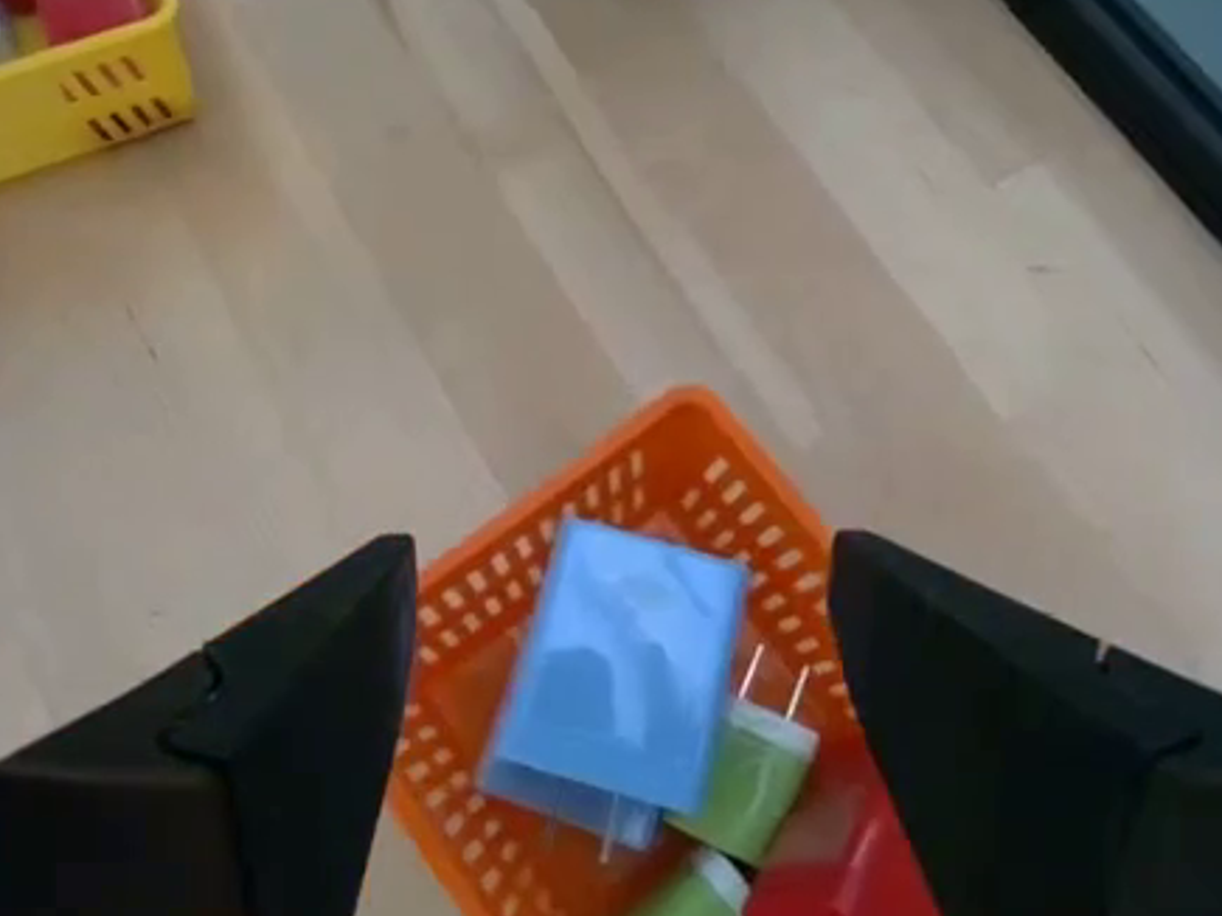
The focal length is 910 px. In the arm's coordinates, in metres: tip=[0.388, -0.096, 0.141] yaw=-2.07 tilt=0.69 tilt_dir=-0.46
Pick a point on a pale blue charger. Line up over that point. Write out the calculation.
Pale blue charger: pixel (616, 670)
Where the gripper would land: (606, 646)
Error right in the image ≈ 0.002 m
Error up in the image ≈ -0.006 m
Image right, in the arm's axes = (cos(yaw), sin(yaw)) = (cos(-2.07), sin(-2.07)) = (-0.479, -0.878)
Image up, in the arm's axes = (-sin(yaw), cos(yaw)) = (0.878, -0.479)
Move = error right * image right + error up * image up = 0.002 * (-0.479, -0.878) + (-0.006) * (0.878, -0.479) = (-0.006, 0.001) m
Goal = tip + move = (0.388, -0.096) + (-0.006, 0.001) = (0.382, -0.095) m
Length of the move = sqrt((-0.006)^2 + 0.001^2) = 0.006 m
Lined up already (within 0.02 m)? 0.006 < 0.02, so yes
